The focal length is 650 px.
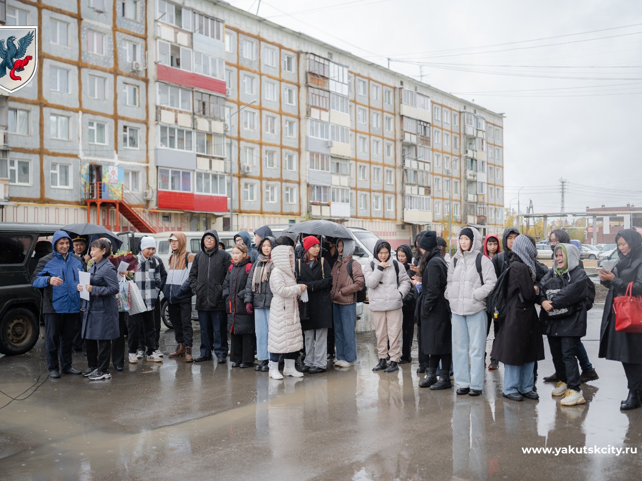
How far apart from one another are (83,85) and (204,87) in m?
8.79

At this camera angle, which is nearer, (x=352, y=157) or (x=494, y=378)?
(x=494, y=378)

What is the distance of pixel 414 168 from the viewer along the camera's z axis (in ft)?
223

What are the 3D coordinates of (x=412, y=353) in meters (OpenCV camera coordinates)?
(1.53, 1.89, 10.92)

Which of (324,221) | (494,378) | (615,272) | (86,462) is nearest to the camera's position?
(86,462)

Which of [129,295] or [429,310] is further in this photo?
[129,295]

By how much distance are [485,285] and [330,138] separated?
1915 inches

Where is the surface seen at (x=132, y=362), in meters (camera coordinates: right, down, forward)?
(-3.00, 1.95, 10.34)

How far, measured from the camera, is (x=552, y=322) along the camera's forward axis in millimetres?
7375

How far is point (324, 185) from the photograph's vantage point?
54.7 metres

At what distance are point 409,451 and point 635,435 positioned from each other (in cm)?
210

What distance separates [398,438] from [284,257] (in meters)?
3.66

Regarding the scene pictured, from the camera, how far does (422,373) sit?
909 centimetres

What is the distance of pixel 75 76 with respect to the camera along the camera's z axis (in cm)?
3619

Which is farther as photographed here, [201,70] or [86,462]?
[201,70]

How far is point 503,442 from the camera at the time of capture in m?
5.73

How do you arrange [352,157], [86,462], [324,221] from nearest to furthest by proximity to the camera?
[86,462] → [324,221] → [352,157]

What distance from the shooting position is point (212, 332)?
34.7ft

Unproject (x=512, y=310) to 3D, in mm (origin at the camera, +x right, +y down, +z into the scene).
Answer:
(2151, 793, 7344)

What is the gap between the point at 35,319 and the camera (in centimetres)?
1124

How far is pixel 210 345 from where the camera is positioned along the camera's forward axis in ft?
34.5

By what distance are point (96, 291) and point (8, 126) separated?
1114 inches

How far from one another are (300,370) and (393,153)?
5814cm
